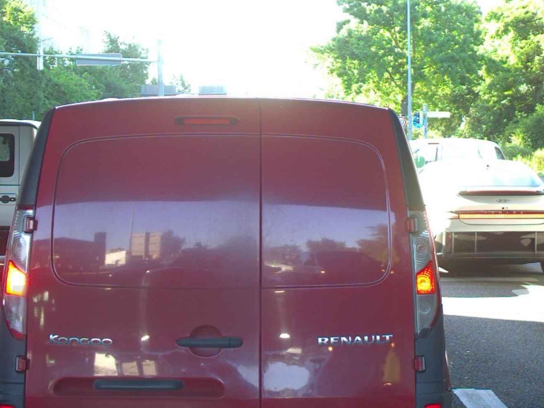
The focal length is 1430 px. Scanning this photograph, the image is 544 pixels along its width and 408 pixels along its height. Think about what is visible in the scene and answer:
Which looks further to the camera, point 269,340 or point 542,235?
point 542,235

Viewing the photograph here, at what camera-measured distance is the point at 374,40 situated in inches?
2872

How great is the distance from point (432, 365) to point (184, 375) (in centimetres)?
90

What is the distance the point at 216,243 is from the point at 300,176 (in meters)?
0.38

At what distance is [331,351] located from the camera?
5.06 m

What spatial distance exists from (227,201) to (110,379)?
29.6 inches

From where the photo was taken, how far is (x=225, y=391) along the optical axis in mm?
5068

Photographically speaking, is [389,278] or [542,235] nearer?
[389,278]

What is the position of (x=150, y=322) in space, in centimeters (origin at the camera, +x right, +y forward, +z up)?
(-43, 507, -42)

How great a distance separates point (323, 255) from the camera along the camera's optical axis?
5.06 metres

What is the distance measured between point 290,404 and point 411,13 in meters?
66.7

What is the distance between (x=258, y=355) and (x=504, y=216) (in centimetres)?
1277

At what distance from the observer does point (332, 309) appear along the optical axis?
5.10 m

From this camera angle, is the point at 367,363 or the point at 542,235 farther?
the point at 542,235

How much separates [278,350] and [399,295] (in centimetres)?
48

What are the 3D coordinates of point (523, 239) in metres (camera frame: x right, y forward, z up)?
(3.07, 17.38, -0.44)

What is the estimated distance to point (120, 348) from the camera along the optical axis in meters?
5.10

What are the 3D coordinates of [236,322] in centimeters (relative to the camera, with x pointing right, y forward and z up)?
(-13, 508, -42)

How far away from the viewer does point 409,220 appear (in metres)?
5.16

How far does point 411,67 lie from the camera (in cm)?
7367

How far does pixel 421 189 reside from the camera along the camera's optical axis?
516cm
